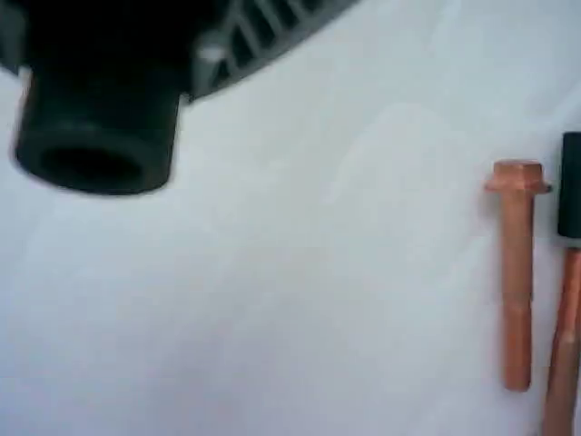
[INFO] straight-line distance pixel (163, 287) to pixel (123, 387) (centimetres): 7
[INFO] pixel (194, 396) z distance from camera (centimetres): 27
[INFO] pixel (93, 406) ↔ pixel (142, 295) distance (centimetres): 8
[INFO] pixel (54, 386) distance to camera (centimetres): 26
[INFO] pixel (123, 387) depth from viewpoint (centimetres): 27
